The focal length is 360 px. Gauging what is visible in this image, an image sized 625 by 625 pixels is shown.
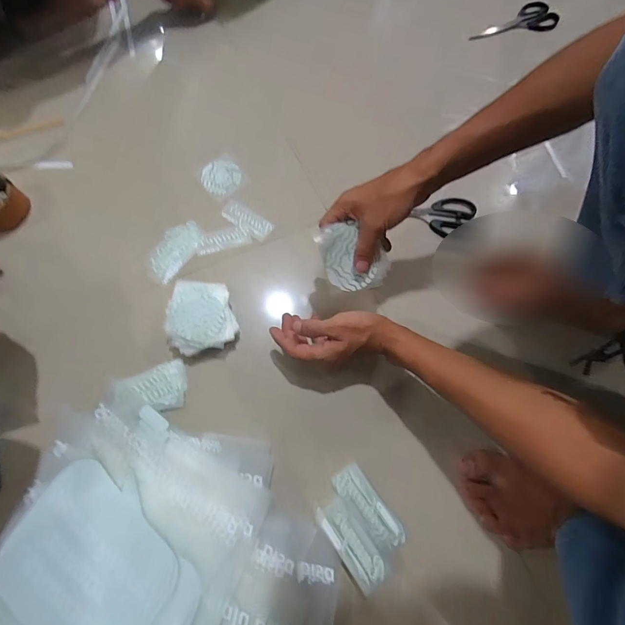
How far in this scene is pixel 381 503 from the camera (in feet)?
1.596

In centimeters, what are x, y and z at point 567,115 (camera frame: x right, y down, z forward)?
(25.1, -19.7, 37.1)

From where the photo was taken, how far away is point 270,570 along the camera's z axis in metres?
0.424

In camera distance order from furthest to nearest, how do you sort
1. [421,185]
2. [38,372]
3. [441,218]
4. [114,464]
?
1. [441,218]
2. [38,372]
3. [114,464]
4. [421,185]

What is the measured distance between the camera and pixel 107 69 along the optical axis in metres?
0.653

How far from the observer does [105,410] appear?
481 millimetres

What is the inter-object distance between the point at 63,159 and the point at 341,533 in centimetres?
71.7

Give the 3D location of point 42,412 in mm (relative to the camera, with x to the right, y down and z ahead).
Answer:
(-372, 136, 483)

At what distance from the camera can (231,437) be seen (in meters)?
0.465

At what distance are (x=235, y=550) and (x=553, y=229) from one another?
65.2cm

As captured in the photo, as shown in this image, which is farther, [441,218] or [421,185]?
[441,218]

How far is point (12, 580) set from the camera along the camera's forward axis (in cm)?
39.2

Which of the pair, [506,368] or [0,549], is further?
[506,368]

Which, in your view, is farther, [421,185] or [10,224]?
[10,224]

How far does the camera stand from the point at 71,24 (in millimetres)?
694

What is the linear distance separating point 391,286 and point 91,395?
0.468m

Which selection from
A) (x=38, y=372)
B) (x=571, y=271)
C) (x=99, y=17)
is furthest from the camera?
(x=99, y=17)

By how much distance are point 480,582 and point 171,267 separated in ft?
1.903

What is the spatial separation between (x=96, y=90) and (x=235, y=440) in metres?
0.689

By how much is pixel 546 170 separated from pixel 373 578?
0.684m

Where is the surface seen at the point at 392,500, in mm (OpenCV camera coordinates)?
(102, 246, 497)

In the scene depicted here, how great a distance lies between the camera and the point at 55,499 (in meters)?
0.430

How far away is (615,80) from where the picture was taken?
22.6 cm
